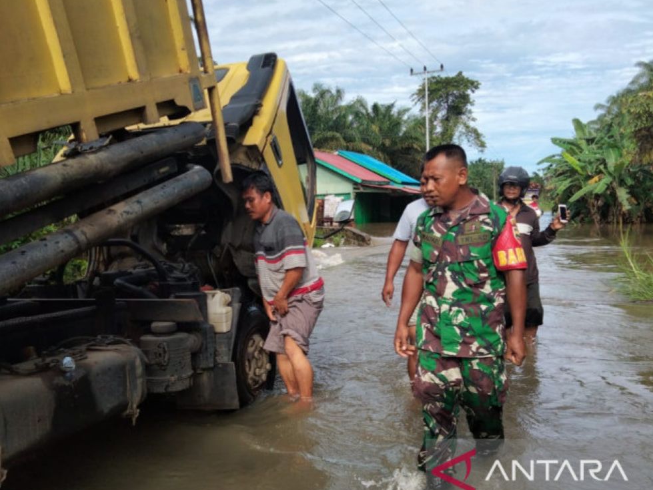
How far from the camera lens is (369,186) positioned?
29000 mm

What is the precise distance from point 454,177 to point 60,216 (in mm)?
1848

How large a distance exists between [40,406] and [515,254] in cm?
221

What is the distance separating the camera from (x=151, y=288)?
4.23 meters

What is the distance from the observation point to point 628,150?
23216 millimetres

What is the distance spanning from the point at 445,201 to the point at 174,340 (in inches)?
66.8

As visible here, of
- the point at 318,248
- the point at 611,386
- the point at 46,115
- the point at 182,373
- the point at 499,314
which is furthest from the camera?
the point at 318,248

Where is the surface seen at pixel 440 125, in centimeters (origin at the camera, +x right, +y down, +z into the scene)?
(811, -853, 4604)

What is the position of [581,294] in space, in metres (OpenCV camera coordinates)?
(3.74, 0.73, 9.57)

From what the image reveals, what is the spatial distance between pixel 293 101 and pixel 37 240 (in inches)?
144

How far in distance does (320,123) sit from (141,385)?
106 ft

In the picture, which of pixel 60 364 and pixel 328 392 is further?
pixel 328 392

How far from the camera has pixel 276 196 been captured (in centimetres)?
490

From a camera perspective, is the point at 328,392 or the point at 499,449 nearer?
the point at 499,449

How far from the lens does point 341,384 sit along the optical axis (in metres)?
5.31

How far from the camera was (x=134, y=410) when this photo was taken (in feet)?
10.6

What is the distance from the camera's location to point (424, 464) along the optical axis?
3.27 metres

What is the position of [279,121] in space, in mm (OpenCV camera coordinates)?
(-389, -1009, 5247)

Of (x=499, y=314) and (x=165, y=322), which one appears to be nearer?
(x=499, y=314)

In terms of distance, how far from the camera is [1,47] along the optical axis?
7.80ft

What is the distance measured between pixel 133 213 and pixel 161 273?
3.48 ft

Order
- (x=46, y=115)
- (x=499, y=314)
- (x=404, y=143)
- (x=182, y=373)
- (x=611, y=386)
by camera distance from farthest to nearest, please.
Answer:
1. (x=404, y=143)
2. (x=611, y=386)
3. (x=182, y=373)
4. (x=499, y=314)
5. (x=46, y=115)

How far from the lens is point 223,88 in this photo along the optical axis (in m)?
5.00
